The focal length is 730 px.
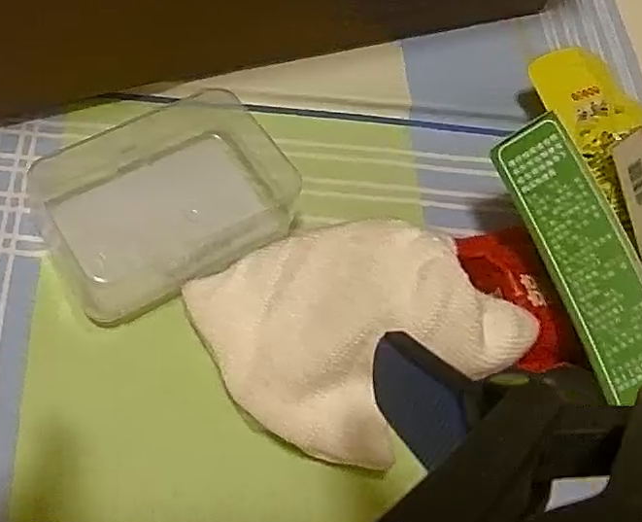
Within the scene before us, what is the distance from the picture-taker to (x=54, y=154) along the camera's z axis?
265 millimetres

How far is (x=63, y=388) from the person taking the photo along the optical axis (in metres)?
0.228

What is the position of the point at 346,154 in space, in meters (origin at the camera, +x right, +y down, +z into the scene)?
(0.011, -0.044, 0.298)

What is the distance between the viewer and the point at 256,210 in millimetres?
260

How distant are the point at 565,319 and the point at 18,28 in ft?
0.719

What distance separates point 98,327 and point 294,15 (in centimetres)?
14.4

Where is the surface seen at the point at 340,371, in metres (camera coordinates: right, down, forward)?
(0.006, 0.034, 0.221)

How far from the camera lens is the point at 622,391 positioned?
22.7 cm

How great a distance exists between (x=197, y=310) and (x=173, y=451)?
48mm

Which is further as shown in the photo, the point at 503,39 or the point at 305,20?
the point at 503,39

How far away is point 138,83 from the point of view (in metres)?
0.276

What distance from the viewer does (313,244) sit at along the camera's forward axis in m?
0.228

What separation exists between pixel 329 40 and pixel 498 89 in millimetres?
87

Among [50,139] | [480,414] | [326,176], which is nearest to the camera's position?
[480,414]

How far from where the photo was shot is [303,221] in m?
0.279

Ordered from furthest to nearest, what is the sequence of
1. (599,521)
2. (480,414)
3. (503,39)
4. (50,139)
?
(503,39)
(50,139)
(480,414)
(599,521)

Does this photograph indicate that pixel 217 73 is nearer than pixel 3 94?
No

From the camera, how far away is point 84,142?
269 mm

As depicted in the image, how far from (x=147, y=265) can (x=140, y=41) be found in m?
0.084

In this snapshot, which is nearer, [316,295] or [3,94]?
[316,295]

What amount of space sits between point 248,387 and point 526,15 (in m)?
0.252

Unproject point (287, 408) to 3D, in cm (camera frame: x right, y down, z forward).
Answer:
(-0.9, 4.6, 22.3)

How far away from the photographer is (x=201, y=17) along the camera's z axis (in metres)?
0.257
